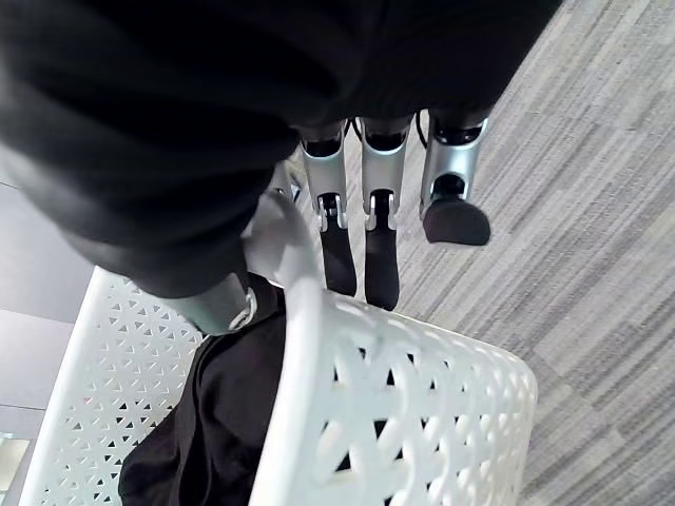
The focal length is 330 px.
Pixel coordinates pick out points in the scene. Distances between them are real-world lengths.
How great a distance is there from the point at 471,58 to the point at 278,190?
0.057m

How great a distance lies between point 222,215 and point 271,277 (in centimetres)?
2.9

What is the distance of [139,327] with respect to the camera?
262mm

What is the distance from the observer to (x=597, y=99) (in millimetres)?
596

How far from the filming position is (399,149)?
0.429 ft

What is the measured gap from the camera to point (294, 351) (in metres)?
0.081

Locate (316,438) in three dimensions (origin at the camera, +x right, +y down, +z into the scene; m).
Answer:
(-0.001, 0.039, 0.077)

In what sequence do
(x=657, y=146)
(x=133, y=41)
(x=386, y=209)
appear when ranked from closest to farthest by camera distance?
(x=133, y=41), (x=386, y=209), (x=657, y=146)

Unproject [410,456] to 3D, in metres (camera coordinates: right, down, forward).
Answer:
(0.028, 0.059, 0.104)

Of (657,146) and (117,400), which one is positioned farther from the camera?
(657,146)

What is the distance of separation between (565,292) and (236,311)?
2.196 ft

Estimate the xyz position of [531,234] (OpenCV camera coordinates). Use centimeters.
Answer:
(39.7, -6.6, 63.3)

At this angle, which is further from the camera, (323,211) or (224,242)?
(323,211)

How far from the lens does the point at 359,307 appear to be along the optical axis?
0.322ft

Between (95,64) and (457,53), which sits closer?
(95,64)

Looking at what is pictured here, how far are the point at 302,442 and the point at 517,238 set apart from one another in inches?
27.41

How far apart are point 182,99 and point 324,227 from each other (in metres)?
0.122

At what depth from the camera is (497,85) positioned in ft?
0.246

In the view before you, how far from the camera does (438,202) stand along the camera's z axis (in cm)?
12.1

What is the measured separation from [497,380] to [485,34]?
0.490 feet

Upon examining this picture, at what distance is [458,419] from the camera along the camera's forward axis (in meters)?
0.130

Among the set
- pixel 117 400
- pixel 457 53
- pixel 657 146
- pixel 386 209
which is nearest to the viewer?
pixel 457 53

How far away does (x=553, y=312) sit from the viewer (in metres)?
0.600
